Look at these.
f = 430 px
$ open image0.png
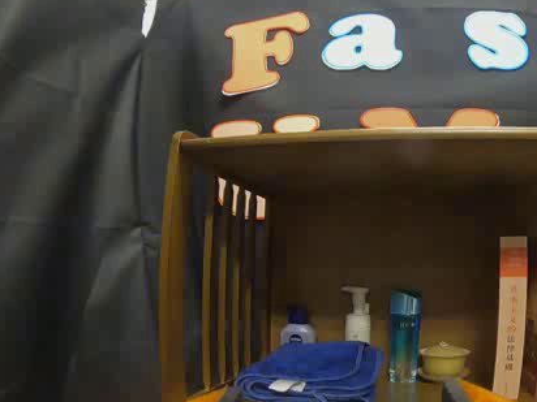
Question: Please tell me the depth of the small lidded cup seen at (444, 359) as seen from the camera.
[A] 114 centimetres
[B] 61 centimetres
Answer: [B] 61 centimetres

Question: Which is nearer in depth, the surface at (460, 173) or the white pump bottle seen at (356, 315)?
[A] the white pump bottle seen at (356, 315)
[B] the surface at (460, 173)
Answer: [B] the surface at (460, 173)

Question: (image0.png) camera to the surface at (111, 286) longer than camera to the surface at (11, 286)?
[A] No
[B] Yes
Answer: [B] Yes

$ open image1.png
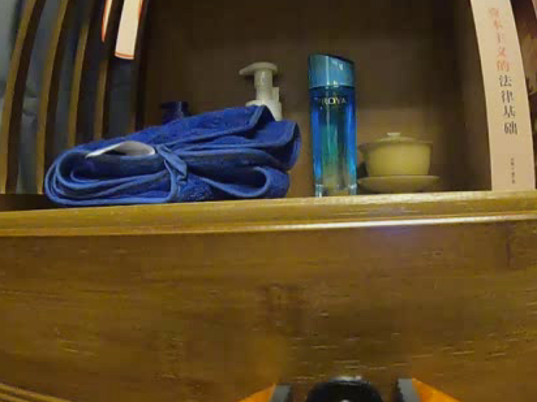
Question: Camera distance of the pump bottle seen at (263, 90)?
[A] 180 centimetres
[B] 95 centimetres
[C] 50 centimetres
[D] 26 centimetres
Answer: [C] 50 centimetres

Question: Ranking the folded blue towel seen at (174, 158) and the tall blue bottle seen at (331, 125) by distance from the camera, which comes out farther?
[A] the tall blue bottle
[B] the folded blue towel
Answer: [A] the tall blue bottle

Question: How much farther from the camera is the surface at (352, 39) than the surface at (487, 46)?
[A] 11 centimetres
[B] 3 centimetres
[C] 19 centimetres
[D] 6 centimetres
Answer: [C] 19 centimetres

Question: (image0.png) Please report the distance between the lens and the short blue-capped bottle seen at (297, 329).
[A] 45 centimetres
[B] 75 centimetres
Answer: [B] 75 centimetres

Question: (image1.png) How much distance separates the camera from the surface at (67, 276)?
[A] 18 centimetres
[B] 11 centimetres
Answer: [A] 18 centimetres

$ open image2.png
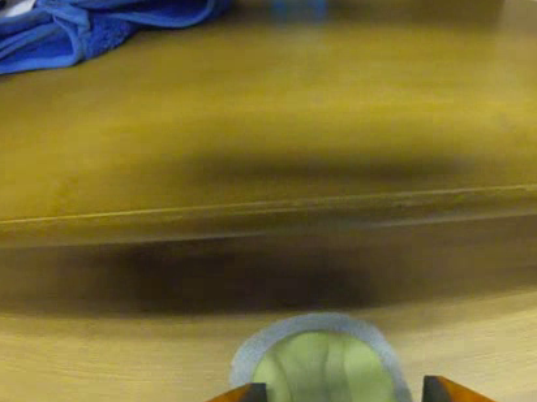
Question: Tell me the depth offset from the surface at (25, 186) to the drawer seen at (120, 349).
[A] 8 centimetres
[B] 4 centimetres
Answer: [A] 8 centimetres

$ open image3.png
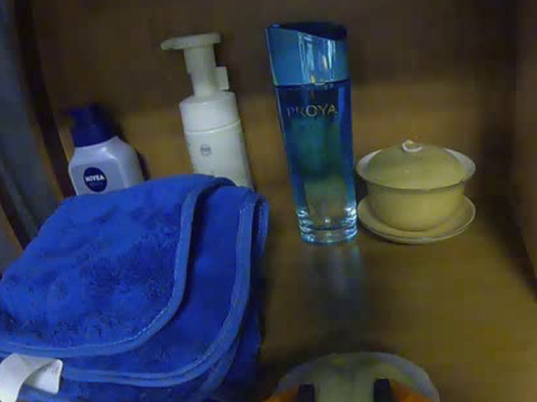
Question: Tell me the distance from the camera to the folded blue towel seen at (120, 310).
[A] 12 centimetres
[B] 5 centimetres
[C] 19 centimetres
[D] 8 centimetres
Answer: [C] 19 centimetres

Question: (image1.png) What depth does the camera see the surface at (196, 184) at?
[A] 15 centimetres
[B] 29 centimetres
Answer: [B] 29 centimetres

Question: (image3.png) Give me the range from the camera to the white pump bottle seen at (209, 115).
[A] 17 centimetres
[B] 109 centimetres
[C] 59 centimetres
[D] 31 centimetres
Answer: [D] 31 centimetres

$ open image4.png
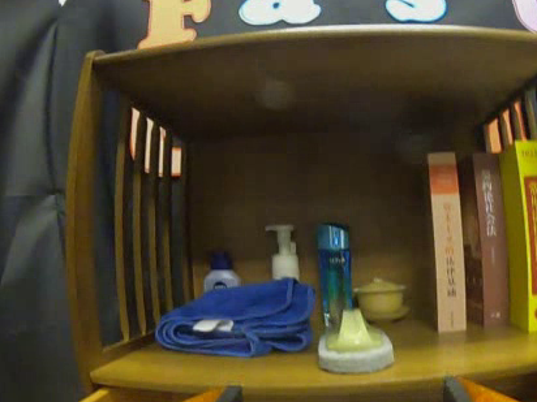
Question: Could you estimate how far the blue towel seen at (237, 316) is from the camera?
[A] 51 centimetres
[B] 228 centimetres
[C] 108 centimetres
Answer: [A] 51 centimetres

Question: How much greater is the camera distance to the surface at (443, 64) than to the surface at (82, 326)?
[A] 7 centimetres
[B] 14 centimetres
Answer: [A] 7 centimetres

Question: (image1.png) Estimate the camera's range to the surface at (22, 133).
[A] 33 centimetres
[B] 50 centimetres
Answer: [A] 33 centimetres

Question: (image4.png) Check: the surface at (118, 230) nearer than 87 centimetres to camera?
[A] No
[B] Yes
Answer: [B] Yes

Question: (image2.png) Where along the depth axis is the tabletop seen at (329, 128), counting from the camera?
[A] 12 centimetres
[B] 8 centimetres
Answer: [A] 12 centimetres

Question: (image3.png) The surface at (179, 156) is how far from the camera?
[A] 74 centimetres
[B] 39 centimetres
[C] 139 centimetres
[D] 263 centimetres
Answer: [B] 39 centimetres

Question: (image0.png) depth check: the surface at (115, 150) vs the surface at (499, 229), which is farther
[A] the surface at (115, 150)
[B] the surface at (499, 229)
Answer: [A] the surface at (115, 150)

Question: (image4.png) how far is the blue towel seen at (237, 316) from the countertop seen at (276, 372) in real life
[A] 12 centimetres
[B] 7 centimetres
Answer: [A] 12 centimetres

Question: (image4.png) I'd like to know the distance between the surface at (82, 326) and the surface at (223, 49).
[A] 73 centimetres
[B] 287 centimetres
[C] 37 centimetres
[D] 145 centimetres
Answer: [C] 37 centimetres

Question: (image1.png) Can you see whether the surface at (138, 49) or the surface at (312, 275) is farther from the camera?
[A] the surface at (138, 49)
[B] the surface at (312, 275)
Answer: [A] the surface at (138, 49)

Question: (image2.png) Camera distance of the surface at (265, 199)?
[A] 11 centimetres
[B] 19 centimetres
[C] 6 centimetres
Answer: [A] 11 centimetres

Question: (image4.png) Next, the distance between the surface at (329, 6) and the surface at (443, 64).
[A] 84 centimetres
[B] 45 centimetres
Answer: [A] 84 centimetres

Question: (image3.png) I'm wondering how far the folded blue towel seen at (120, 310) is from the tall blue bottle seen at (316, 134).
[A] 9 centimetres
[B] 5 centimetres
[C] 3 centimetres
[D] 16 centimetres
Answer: [D] 16 centimetres

